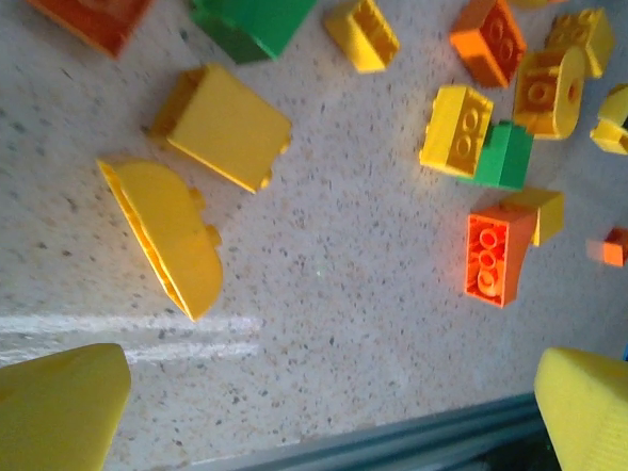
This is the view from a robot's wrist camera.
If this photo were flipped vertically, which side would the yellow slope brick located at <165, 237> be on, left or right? left
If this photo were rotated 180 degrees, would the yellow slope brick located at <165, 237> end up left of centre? no
